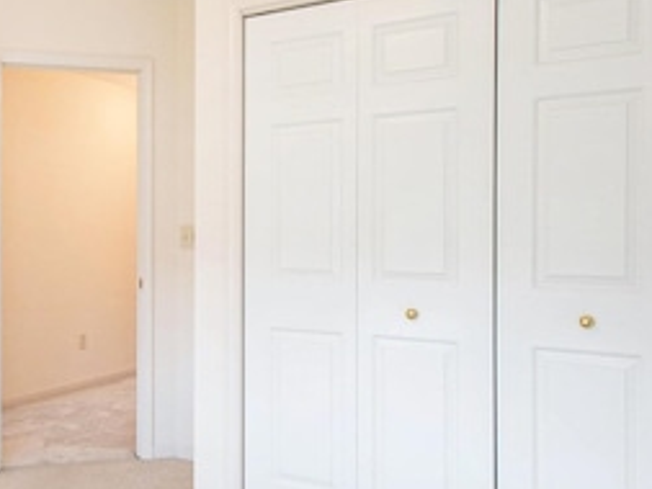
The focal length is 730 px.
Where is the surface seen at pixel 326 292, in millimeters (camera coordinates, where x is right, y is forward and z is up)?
(-23, 2674, -165)

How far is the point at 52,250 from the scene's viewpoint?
501 cm

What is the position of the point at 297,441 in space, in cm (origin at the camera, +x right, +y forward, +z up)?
(-13, 275, -71)

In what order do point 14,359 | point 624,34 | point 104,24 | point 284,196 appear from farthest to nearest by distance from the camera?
1. point 14,359
2. point 104,24
3. point 284,196
4. point 624,34

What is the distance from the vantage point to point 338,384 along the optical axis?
2.68m

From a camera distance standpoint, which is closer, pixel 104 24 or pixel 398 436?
pixel 398 436

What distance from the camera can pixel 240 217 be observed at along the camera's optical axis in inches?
109

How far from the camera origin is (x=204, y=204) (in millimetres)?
2794

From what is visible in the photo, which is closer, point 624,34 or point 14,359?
point 624,34

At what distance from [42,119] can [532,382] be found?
3.82m

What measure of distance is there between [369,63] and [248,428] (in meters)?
1.42

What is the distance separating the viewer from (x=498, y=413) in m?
2.47

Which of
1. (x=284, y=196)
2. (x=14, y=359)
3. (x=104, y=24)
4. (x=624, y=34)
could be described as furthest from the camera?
(x=14, y=359)

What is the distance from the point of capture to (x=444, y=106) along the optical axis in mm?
2478

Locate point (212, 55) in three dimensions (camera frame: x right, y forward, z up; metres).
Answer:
(-0.45, 2.76, 0.74)

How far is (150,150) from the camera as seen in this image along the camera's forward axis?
366cm

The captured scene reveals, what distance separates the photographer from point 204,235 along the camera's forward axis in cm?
281

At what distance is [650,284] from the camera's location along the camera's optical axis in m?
2.28

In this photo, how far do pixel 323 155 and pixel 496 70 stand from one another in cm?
62

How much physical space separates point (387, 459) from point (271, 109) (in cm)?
130

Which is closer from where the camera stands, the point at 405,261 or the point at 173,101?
the point at 405,261

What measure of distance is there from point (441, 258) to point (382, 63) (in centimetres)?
69

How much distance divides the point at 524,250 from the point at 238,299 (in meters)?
1.01
